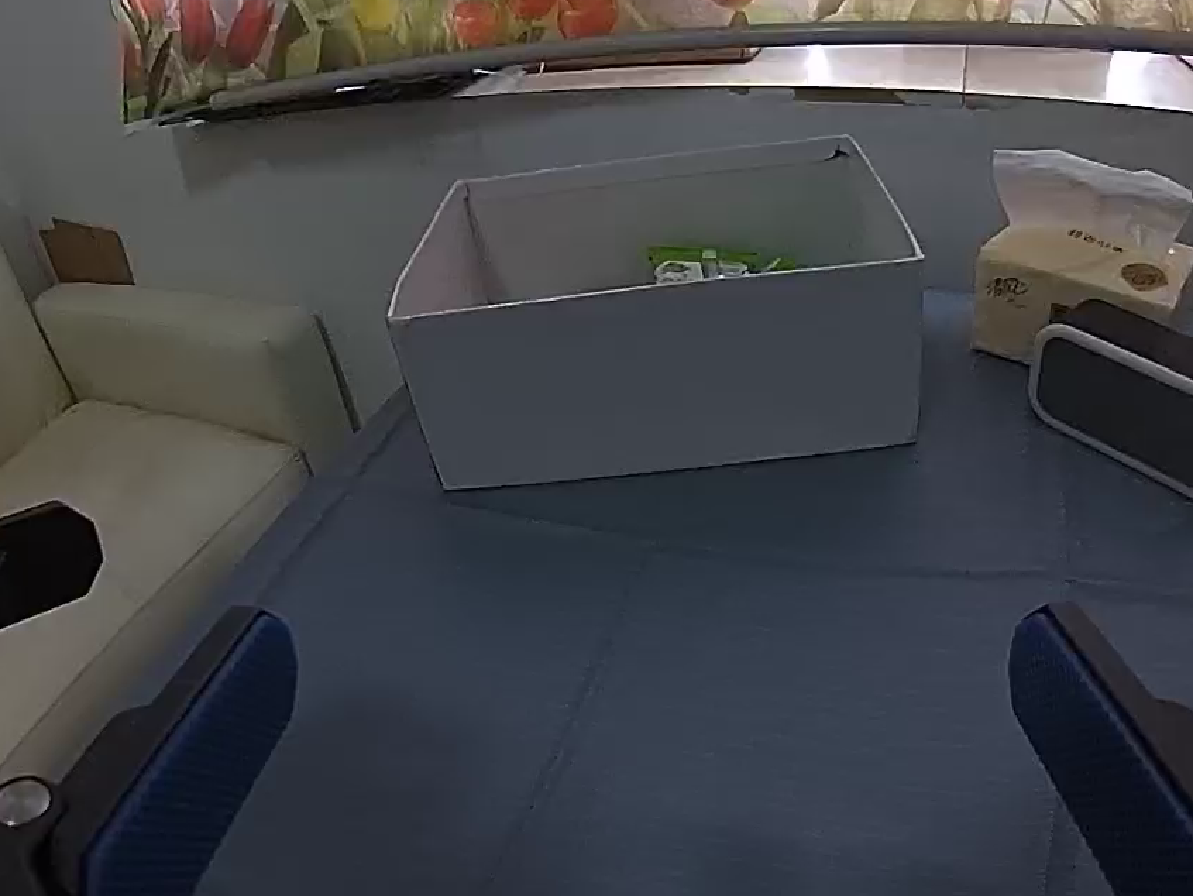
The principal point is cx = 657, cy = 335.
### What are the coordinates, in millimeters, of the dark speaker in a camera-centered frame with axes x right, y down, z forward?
(272, 18, 412)

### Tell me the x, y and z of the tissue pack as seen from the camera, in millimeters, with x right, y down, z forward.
(266, -52, 473)

